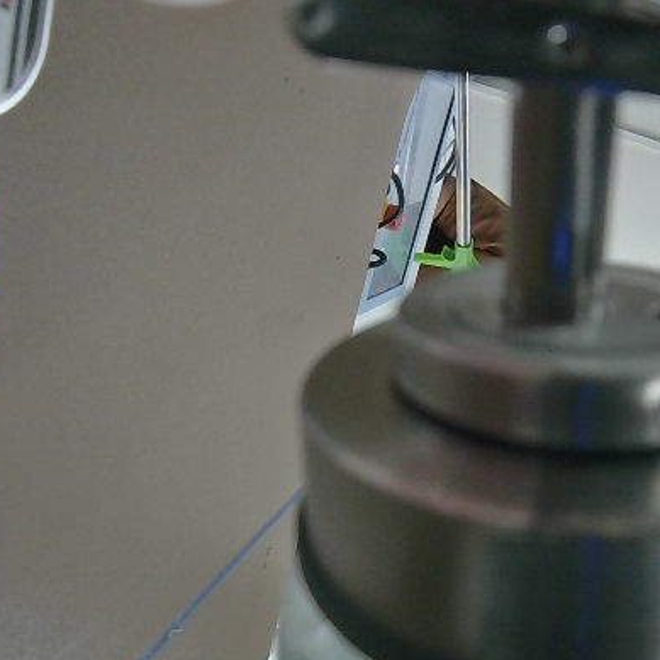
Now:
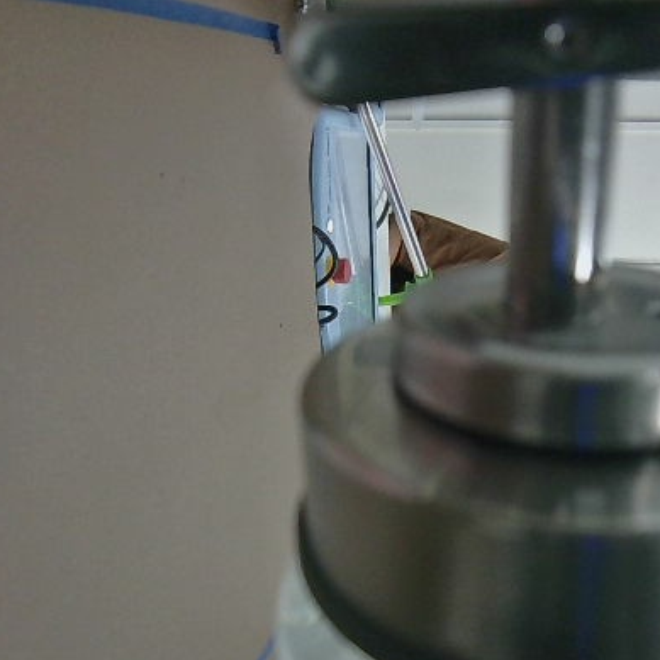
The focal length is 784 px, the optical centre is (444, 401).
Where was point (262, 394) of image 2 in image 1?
[300, 320]
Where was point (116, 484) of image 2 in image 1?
[155, 372]
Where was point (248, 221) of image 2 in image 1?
[342, 147]
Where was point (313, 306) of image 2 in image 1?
[369, 246]
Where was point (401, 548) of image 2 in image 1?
[461, 534]
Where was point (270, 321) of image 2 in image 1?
[329, 251]
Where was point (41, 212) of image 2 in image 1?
[175, 85]
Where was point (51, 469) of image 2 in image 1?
[106, 341]
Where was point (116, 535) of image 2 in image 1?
[140, 421]
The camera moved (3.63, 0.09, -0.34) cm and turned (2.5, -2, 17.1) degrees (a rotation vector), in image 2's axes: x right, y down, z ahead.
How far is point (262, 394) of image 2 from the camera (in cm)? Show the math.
In image 1: (300, 320)
Lens distortion: small
With the camera's turn undone = (300, 320) rotated by (-2.5, 2, -17.1) degrees = (316, 396)
Disparity in x = 316 − 262 = 54 px
Pixels from centre = 316 − 444 = -128 px
Depth = (focal length × move right − pixels from centre × move ahead) / disparity = (784 × 3.63 − (-128) × (-0.34)) / 54 = (2845.92 − 43.52) / 54 = 2802.4 / 54 = 51.9 cm
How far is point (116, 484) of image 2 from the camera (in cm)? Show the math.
In image 1: (155, 372)
Lens distortion: small
With the camera's turn undone = (155, 372) rotated by (-2.5, 2, -17.1) degrees = (194, 487)
Disparity in x = 194 − 116 = 78 px
Pixels from centre = 194 − 444 = -250 px
Depth = (focal length × move right − pixels from centre × move ahead) / disparity = (784 × 3.63 − (-250) × (-0.34)) / 78 = (2845.92 − 85) / 78 = 2760.92 / 78 = 35.4 cm
